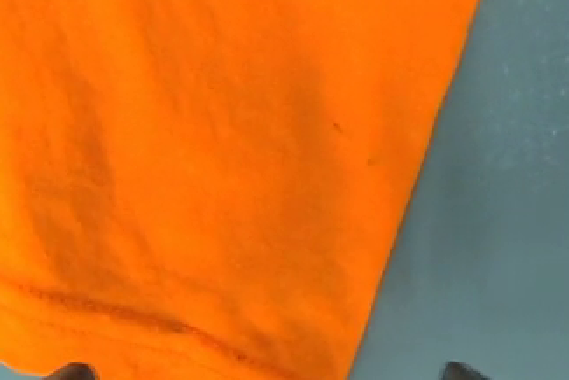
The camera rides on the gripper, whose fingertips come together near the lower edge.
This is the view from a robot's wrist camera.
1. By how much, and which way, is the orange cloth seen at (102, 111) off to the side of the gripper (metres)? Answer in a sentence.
The side offset from the fingertips to the orange cloth seen at (102, 111) works out to 0.04 m left.
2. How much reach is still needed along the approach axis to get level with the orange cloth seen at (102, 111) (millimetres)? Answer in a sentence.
To be level with the orange cloth seen at (102, 111), the gripper must still advance 46 mm.
